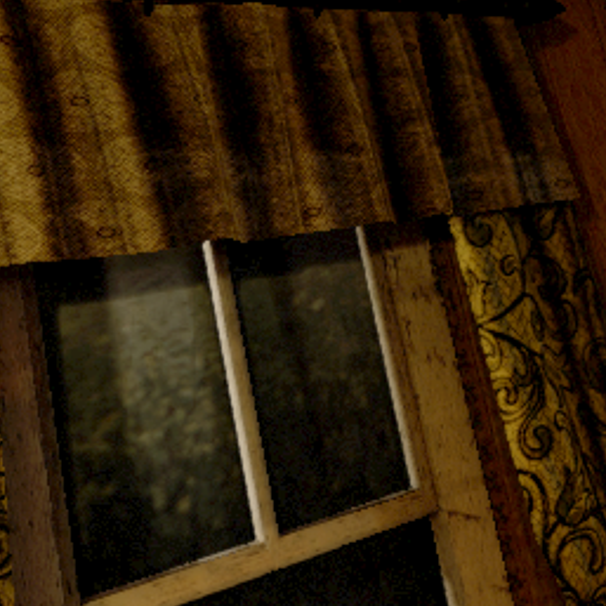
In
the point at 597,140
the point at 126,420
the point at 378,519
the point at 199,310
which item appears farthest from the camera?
the point at 597,140

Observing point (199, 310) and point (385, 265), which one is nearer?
point (199, 310)

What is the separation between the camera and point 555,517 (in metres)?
1.75

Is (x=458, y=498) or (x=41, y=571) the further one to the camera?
(x=458, y=498)

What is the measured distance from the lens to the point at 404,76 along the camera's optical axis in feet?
5.31

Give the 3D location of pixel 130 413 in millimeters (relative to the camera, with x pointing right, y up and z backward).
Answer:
(-347, -213, -1522)

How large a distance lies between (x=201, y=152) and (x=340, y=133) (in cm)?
33

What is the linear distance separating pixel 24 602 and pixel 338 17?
1.27 meters

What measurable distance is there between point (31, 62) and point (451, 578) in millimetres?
1423

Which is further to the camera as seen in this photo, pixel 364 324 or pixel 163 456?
pixel 364 324

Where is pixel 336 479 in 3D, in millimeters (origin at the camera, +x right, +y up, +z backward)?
(67, -380, -1736)

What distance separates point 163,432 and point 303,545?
1.23 ft

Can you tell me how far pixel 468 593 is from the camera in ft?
5.88

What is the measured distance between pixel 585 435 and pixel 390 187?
2.48 ft

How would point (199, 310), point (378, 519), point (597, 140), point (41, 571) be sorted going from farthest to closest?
point (597, 140)
point (378, 519)
point (199, 310)
point (41, 571)

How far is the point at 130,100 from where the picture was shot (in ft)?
4.35

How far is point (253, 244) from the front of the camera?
171 cm

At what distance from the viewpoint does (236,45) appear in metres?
1.44

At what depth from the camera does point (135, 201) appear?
130 centimetres

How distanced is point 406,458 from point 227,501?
459 millimetres

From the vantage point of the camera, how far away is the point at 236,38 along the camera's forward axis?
4.73 feet

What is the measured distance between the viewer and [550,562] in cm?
175

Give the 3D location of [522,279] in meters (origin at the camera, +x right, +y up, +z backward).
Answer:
(0.50, 0.06, -1.77)
